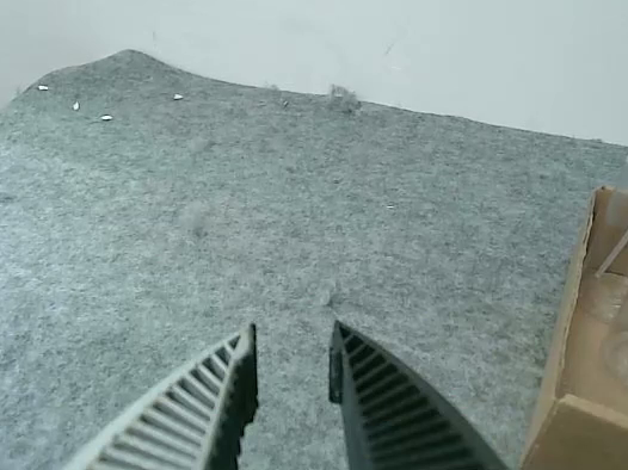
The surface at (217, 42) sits 59.7 centimetres from the camera.
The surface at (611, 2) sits 43.8 centimetres from the camera.
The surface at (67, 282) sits 34.0 centimetres from the camera.
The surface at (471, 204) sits 40.7 centimetres from the camera.
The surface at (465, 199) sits 41.2 centimetres from the camera.
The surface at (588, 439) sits 20.5 centimetres from the camera.
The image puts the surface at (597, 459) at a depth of 21.0 centimetres.
